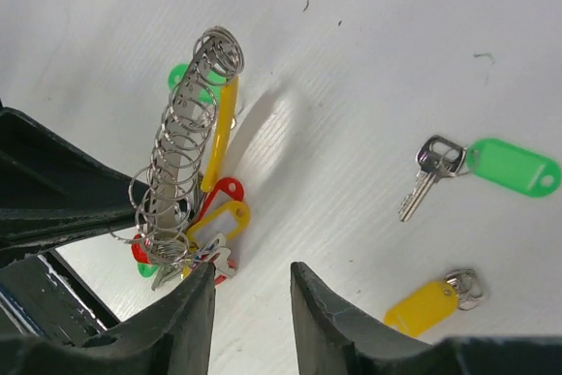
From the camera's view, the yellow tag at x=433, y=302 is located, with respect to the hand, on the right.
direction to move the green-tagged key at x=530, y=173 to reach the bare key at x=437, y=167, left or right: left
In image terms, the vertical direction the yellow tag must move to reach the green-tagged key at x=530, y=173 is up.
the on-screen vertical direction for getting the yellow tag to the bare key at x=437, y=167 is up
